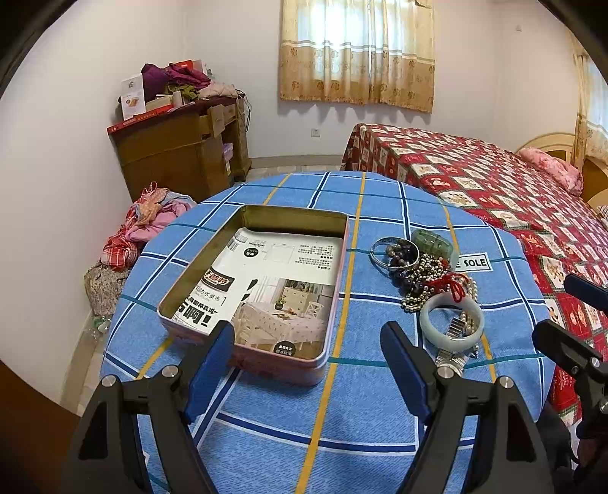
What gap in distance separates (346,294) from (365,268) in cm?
4.9

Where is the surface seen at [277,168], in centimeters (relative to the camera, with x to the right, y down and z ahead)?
(-28.9, -91.4, 215.3)

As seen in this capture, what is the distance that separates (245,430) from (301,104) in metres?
2.30

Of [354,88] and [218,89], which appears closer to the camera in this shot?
[218,89]

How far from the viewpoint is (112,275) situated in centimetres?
80.8

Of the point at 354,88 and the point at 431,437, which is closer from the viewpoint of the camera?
the point at 431,437

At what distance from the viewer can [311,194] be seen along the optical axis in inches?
15.93

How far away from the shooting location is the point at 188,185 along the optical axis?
3.663 ft

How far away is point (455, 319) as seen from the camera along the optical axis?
0.19 metres

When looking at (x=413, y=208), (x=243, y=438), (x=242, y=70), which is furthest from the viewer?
(x=242, y=70)

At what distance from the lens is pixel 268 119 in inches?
74.45

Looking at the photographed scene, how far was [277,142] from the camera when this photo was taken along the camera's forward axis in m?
2.07

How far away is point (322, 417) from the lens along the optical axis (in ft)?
0.48

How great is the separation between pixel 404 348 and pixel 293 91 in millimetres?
2218

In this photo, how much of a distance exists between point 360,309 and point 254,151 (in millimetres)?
2285

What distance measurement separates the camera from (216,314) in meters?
0.22

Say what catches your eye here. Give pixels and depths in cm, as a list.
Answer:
- round blue checked table (342,425): 14.0 cm
- open pink tin box (243,357): 16.1 cm

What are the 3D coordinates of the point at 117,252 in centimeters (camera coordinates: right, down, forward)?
(-89.9, -4.8, 84.0)
